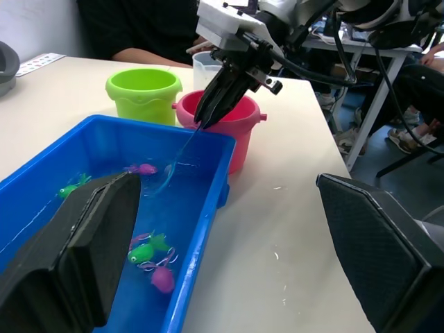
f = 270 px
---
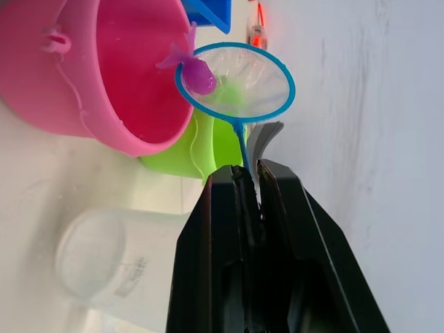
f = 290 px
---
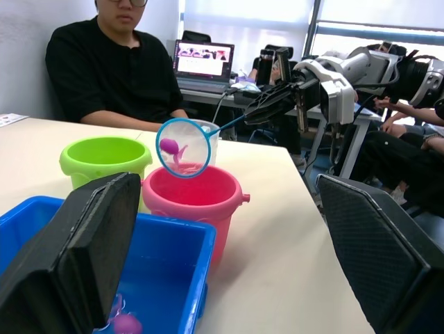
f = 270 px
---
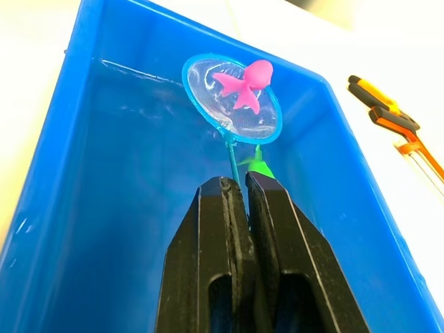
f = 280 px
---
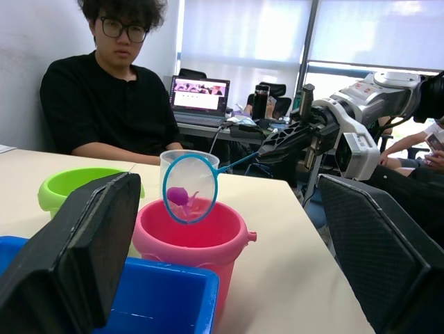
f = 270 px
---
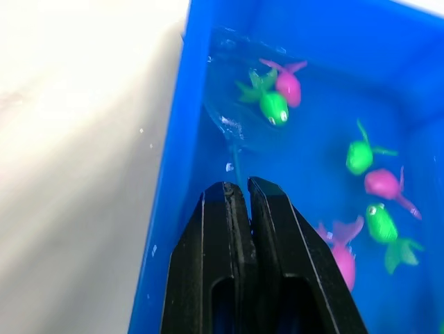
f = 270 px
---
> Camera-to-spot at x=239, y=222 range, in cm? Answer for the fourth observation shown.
Roughly 6.9 centimeters.
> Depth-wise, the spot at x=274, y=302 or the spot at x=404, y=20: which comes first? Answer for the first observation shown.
The spot at x=274, y=302 is closer to the camera.
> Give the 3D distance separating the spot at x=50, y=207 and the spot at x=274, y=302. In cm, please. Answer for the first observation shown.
The distance is about 26.2 centimeters.
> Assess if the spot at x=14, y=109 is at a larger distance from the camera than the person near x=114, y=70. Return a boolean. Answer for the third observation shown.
False
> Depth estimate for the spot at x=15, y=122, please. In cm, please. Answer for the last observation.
Close to 14.8 centimeters.
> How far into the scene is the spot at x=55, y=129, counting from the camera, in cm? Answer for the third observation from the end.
The depth is 11.0 centimeters.
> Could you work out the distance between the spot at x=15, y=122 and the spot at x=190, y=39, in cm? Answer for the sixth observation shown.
Best guess: 11.2 centimeters.
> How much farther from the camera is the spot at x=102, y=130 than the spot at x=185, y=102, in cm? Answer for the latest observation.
Estimated 6.4 centimeters.
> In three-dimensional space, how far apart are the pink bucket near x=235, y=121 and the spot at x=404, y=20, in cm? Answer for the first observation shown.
Estimated: 24.5 centimeters.
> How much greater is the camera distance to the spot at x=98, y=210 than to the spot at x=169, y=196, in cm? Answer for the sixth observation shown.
The gap is 6.5 centimeters.
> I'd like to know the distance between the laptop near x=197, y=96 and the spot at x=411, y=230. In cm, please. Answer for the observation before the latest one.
About 147.0 centimeters, straight-line.
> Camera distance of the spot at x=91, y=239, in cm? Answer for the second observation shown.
Close to 23.5 centimeters.
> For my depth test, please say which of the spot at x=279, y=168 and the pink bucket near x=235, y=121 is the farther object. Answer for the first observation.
The spot at x=279, y=168 is farther.
